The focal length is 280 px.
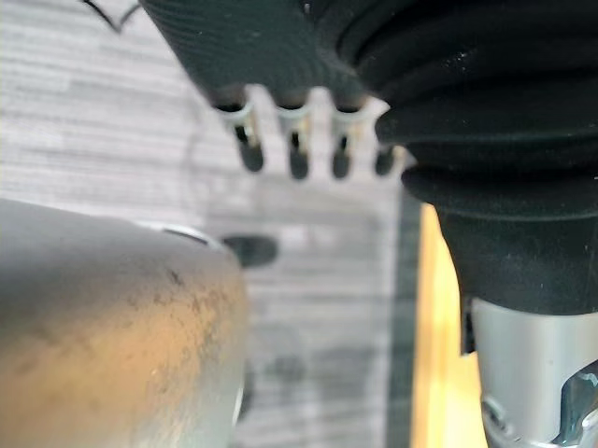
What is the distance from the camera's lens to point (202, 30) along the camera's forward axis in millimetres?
79

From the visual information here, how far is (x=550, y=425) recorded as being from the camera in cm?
11.1

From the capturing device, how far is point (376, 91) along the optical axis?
83mm

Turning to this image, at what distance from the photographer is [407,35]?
5.9 cm

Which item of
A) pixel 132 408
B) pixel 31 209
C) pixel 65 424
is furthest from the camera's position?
pixel 31 209

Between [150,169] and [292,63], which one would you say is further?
[150,169]

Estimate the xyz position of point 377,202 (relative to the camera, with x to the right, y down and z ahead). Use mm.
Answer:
(157, -68, 621)

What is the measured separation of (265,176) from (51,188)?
34.9 cm

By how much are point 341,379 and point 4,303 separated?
0.615 metres

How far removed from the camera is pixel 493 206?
0.079 meters

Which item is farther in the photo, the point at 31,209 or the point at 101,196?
the point at 101,196

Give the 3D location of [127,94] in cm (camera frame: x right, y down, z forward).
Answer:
(-31.0, -24.0, 48.9)

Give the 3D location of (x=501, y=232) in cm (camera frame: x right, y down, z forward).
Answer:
(5.8, 0.0, 8.4)

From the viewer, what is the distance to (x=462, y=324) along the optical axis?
13.0cm

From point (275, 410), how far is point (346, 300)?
25.3cm

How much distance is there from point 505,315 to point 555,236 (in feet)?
0.124

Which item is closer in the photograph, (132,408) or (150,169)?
(132,408)

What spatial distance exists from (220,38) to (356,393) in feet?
2.176

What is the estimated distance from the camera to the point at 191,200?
51.2 cm

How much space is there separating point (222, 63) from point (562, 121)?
3.68 inches

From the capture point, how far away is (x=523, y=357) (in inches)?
4.24

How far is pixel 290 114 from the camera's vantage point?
16.5 centimetres

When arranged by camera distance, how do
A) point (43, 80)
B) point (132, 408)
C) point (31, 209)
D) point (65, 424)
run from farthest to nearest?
point (43, 80) > point (31, 209) > point (132, 408) > point (65, 424)
